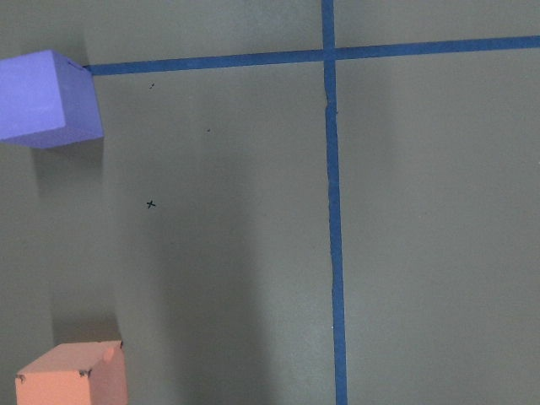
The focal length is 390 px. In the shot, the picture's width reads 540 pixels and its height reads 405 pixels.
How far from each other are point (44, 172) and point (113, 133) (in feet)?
0.245

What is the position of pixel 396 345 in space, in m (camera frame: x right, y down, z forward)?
(0.114, 0.130, 0.349)

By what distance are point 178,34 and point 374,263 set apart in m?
0.269

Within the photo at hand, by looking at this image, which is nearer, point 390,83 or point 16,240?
point 390,83

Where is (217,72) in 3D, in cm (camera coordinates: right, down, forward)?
(-4.7, -11.5, 34.7)

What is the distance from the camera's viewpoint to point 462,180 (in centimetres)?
34.0

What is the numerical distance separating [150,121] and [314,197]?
16.3 centimetres

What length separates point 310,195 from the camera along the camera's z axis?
0.347 meters

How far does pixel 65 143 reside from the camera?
1.156 ft

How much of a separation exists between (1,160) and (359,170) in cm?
32.9

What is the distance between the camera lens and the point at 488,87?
0.336 m

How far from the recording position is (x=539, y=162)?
1.102 ft

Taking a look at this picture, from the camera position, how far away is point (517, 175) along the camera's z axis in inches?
13.28

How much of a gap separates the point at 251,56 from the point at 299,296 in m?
0.219

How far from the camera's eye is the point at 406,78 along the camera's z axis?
0.339 m

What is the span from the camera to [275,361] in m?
0.355

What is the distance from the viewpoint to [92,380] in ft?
0.996

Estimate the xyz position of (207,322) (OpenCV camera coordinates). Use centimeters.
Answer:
(-5.8, 11.2, 35.7)

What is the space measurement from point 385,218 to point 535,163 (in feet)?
0.450
